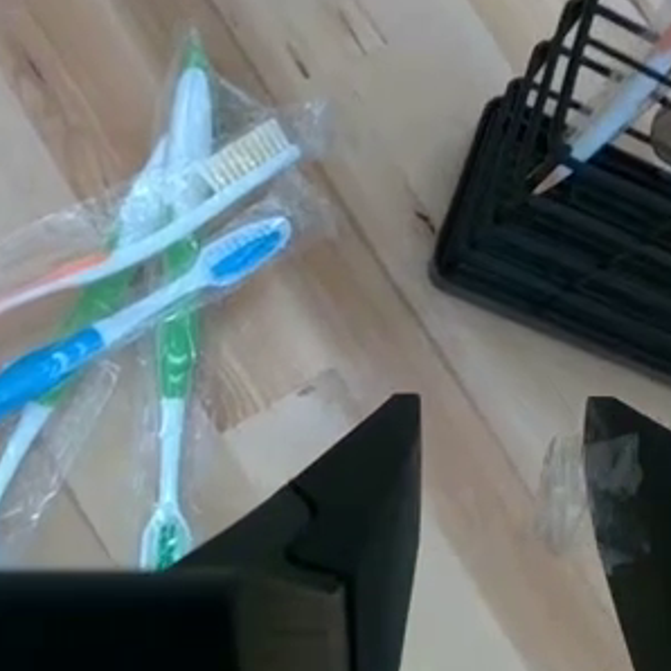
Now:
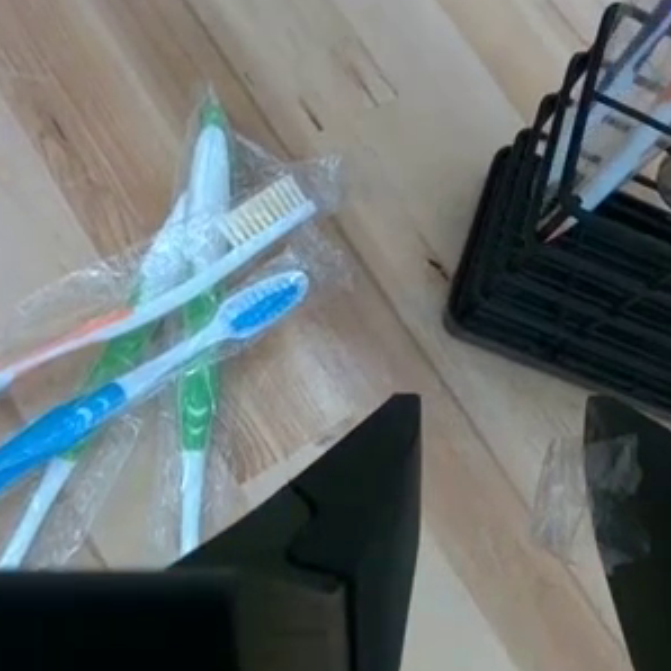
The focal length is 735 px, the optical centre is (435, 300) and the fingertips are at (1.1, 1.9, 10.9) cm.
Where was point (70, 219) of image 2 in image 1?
[46, 161]
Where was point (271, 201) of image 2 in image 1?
[253, 146]
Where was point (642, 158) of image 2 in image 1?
[637, 109]
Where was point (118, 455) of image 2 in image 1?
[95, 401]
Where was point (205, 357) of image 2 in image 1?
[185, 303]
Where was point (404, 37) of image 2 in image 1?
out of view
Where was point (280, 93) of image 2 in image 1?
[266, 38]
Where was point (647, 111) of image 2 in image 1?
[641, 60]
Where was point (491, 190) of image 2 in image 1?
[481, 141]
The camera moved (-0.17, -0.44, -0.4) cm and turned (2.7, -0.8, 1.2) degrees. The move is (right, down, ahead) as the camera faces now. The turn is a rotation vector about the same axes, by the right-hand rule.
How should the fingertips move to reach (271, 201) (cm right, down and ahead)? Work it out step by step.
Match in image 1: (253, 146)
Lens distortion: small
Corrected for the turn = (253, 146) rotated by (-2.7, 0.8, -1.2) degrees = (263, 186)
Disparity in y = 186 - 201 = -15 px
Pixels from centre = 186 - 300 = -114 px
Depth = (focal length * move down - pixels from centre * move ahead) / disparity = (735 * (-0.44) - (-114) * (-0.4)) / (-15) = (-323.4 - 45.6) / (-15) = -369 / (-15) = 24.6 cm
Right of the camera = (x - centre x) * depth / focal length = (271 - 435) * 24.6 / 735 = -5.5 cm
Down from the camera = (y - centre y) * depth / focal length = (201 - 300) * 24.6 / 735 = -3.3 cm
From the fingertips = (right, down, depth) - fingertips = (-5.5, -3.3, 24.6) - (1.1, 1.9, 10.9) = (-6.6, -5.2, 13.7) cm
Is that point where the fingertips would close? no
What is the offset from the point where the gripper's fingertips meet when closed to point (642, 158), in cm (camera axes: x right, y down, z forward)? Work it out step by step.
Match in image 1: (637, 109)
Lens distortion: small
Corrected for the turn = (637, 109) rotated by (-2.7, 0.8, -1.2) degrees = (642, 141)
Disparity in y = 141 - 158 = -17 px
Pixels from centre = 141 - 300 = -159 px
Depth = (focal length * move down - pixels from centre * move ahead) / disparity = (735 * (-0.44) - (-159) * (-0.4)) / (-17) = (-323.4 - 63.6) / (-17) = -387 / (-17) = 22.8 cm
Right of the camera = (x - centre x) * depth / focal length = (642 - 435) * 22.8 / 735 = 6.4 cm
Down from the camera = (y - centre y) * depth / focal length = (158 - 300) * 22.8 / 735 = -4.4 cm
From the fingertips = (right, down, depth) - fingertips = (6.4, -4.4, 22.8) - (1.1, 1.9, 10.9) = (5.3, -6.3, 11.9) cm
Is that point where the fingertips would close? no
